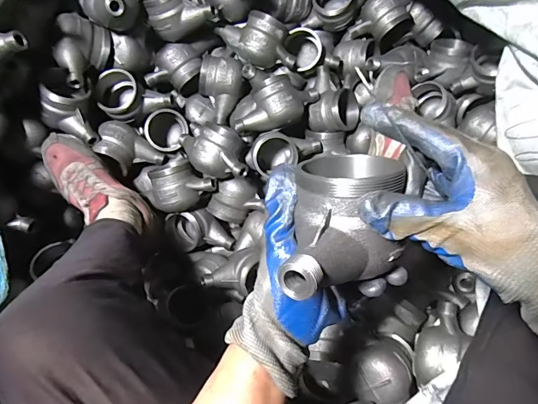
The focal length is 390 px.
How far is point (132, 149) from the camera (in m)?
0.69
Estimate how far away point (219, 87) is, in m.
0.74
